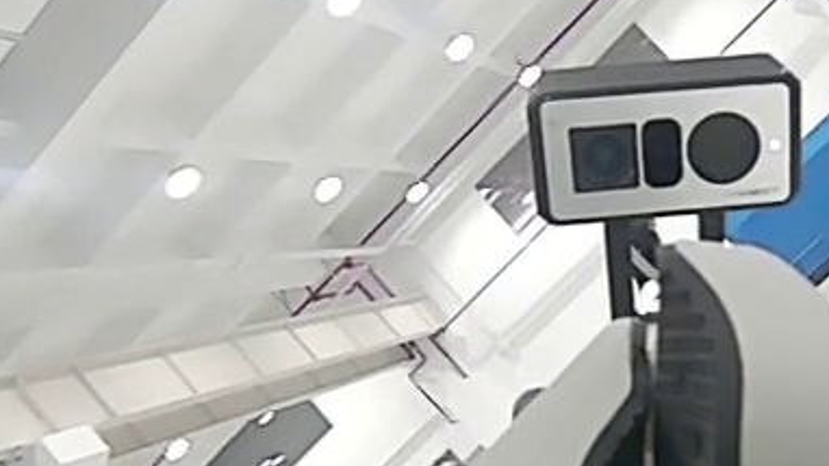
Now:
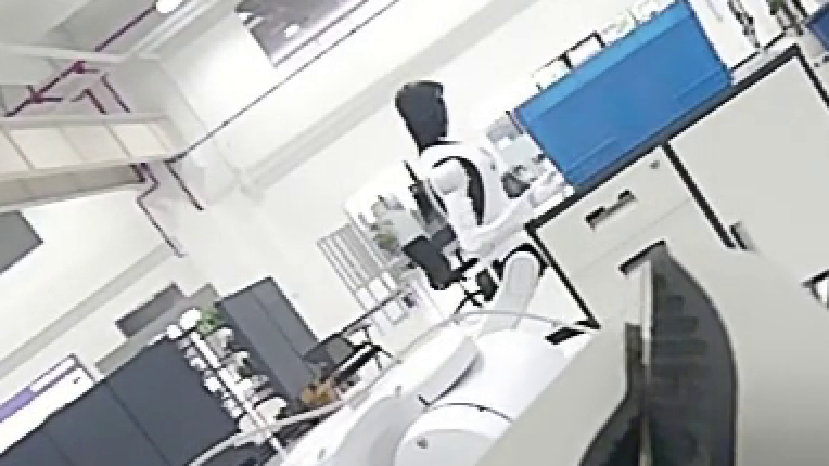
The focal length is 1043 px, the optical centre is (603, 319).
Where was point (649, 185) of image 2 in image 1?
out of view
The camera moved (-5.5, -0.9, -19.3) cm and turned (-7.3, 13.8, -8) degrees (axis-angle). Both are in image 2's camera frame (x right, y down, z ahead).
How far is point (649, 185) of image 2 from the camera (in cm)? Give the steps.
Match in image 1: out of view, so can't triangulate
Depth by eye ≈ 223.3 cm
